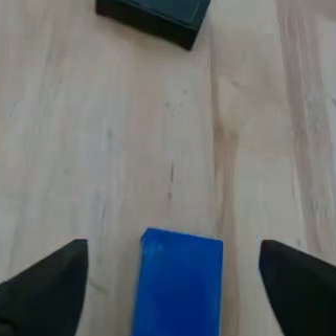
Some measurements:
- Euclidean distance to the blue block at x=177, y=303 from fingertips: 0.035 m
